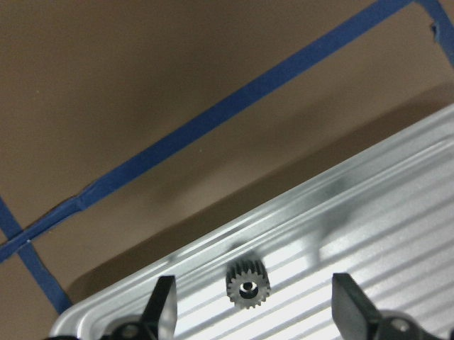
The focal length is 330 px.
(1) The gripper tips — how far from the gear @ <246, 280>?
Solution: approx. 0.006 m
